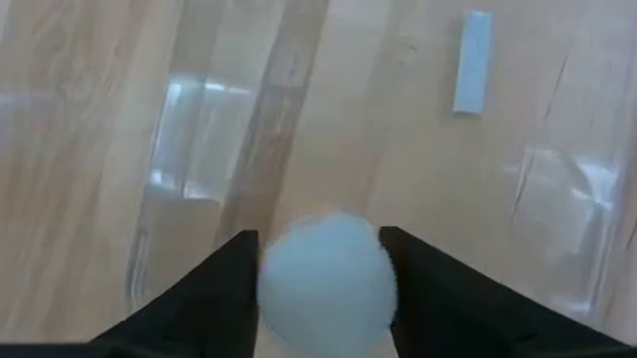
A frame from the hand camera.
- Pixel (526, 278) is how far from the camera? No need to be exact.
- Around 16 centimeters.
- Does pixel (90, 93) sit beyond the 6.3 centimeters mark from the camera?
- Yes.
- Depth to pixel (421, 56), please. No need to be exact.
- Around 16 centimeters.
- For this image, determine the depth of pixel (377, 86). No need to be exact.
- Around 16 centimeters.
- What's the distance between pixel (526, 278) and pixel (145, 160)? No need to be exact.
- Around 13 centimeters.
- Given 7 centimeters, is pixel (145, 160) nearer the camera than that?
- No.
